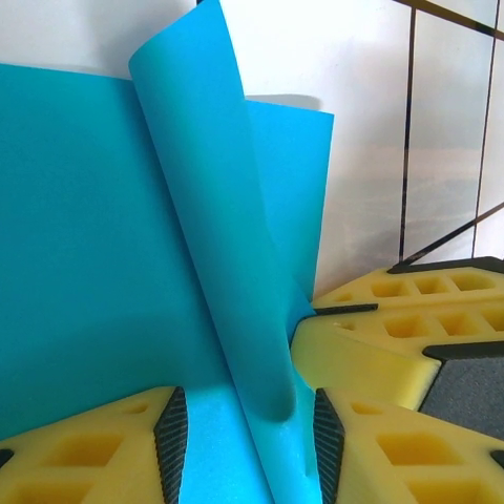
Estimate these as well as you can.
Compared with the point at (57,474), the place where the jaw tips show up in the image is higher.
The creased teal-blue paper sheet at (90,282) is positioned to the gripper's left.
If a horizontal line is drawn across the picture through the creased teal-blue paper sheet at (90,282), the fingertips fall below it.
